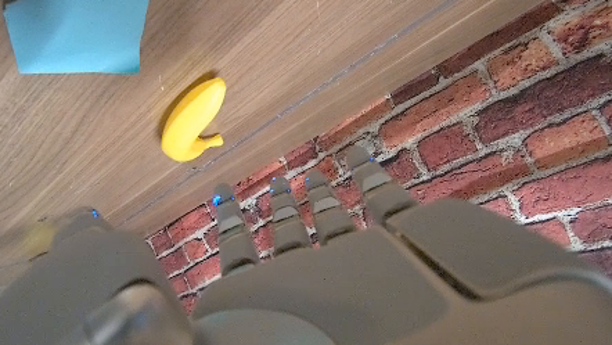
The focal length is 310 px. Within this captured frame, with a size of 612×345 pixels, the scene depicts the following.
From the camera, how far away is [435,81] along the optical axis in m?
0.66

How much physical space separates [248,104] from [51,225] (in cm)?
37.9

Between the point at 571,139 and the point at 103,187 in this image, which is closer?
the point at 103,187

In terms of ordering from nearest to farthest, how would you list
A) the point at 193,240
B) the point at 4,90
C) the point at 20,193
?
the point at 4,90 → the point at 20,193 → the point at 193,240

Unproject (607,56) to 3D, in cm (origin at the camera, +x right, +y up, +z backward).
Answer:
(43.0, 15.6, -55.3)

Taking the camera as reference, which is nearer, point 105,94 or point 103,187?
point 105,94

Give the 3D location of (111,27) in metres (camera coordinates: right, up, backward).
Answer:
(-0.125, 0.086, -0.179)

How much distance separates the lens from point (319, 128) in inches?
27.06

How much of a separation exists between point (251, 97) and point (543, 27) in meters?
0.51

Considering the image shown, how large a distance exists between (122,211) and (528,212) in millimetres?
710

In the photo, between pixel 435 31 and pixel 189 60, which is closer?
pixel 189 60

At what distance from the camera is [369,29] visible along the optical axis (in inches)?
14.92

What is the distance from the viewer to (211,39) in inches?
9.70

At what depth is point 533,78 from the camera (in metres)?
0.58

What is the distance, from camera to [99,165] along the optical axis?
33.9 centimetres

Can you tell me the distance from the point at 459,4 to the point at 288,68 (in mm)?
243

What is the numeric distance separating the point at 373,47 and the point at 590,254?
0.47 m

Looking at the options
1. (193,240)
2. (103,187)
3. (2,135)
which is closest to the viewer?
(2,135)

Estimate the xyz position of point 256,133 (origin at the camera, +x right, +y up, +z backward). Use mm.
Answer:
(-87, 61, -520)

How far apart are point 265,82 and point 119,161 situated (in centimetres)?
20.6

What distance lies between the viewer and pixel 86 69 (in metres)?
0.20

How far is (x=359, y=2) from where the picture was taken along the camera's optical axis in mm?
315

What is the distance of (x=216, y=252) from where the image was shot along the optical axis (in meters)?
0.89
